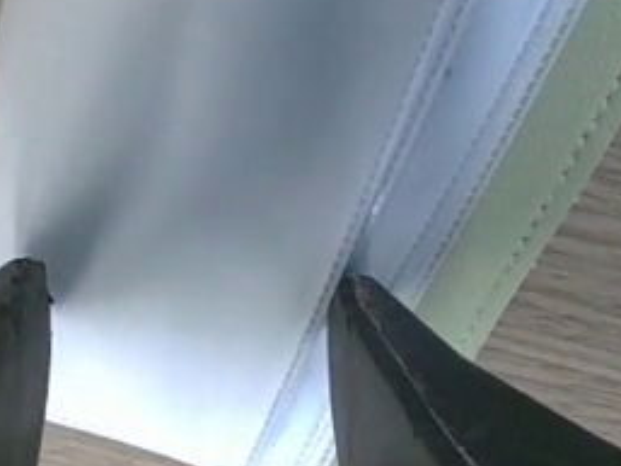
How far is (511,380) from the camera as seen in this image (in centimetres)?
16.5

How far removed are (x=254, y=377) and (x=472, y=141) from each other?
0.048m

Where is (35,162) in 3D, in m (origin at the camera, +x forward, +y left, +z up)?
(0.141, 0.038, 0.010)

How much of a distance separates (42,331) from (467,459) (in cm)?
7.6

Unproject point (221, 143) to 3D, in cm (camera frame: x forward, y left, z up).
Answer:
(13.7, 1.2, 1.2)

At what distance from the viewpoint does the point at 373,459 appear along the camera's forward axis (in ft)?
0.378

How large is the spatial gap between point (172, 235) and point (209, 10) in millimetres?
33

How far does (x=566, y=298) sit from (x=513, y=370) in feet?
0.050

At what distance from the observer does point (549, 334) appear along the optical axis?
0.160 m

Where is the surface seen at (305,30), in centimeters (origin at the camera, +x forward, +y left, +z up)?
(12.8, 0.1, 2.5)

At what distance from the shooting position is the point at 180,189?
0.141 metres

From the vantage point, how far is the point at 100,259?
5.83 inches

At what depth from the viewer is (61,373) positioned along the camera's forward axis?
0.160 metres

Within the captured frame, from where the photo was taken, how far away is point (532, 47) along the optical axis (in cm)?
13.1

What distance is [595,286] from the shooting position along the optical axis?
155mm

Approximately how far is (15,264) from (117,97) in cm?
2.9

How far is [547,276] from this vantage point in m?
0.155

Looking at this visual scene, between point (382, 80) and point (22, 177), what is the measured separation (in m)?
0.051
